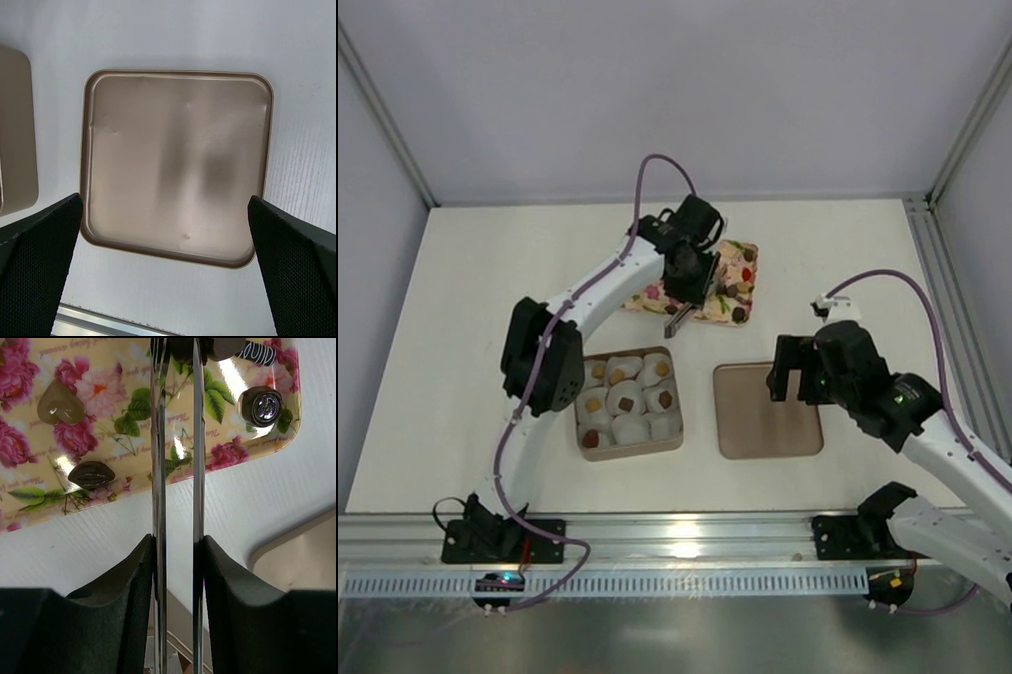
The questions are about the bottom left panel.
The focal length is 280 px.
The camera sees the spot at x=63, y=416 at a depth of 0.182 m.
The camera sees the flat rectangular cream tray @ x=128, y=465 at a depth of 0.207 m.
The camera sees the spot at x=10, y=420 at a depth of 0.188 m.
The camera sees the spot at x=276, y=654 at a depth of 0.040 m.
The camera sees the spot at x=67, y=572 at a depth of 0.245 m.
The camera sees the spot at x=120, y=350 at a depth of 0.176 m.
